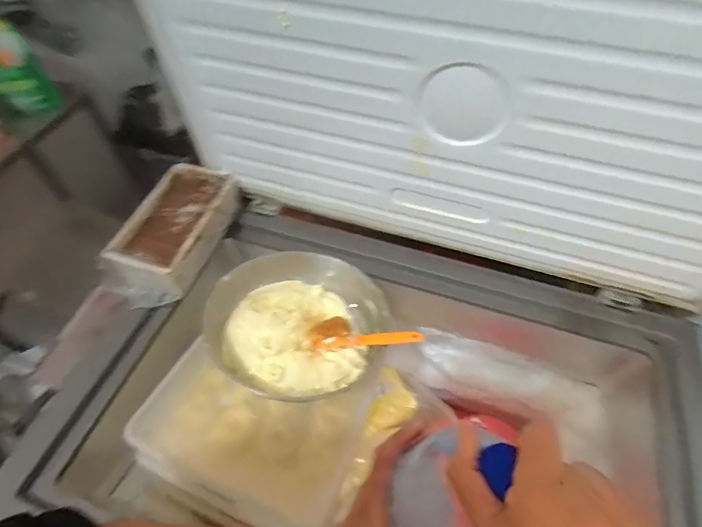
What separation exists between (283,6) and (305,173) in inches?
9.38

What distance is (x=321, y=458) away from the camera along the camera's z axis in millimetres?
552

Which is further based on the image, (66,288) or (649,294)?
(66,288)

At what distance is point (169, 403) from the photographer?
557mm

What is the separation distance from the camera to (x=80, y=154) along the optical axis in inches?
47.33

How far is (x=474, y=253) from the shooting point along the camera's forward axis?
638 millimetres

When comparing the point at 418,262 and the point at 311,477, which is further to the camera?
the point at 418,262

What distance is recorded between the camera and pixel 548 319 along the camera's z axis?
0.617m

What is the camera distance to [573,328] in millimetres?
608

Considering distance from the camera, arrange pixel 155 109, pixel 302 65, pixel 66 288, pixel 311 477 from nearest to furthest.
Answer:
pixel 302 65 < pixel 311 477 < pixel 155 109 < pixel 66 288

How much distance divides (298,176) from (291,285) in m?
0.174

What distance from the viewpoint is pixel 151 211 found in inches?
24.66

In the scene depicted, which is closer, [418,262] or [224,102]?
[224,102]

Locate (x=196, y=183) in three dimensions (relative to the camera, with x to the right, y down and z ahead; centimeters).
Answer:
(-24.9, -13.0, 65.3)

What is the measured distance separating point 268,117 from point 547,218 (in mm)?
396

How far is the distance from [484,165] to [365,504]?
387 mm

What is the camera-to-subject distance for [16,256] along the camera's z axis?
58.62 inches

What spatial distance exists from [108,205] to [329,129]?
4.129ft

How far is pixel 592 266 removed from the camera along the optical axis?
0.574 m

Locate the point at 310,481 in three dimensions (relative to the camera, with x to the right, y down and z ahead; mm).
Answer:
(-52, 285, 529)

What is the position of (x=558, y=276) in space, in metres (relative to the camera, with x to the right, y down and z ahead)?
(0.316, 0.020, 0.617)

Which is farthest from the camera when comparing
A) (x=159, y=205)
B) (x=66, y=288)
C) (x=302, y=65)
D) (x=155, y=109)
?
(x=66, y=288)

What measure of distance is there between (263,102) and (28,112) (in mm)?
760
